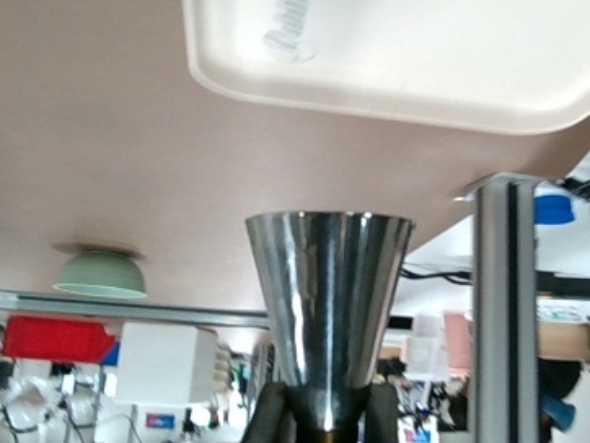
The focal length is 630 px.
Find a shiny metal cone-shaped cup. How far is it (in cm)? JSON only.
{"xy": [326, 264], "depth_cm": 13.4}
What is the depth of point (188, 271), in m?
1.093
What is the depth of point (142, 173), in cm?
55.4
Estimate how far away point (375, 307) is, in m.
0.140
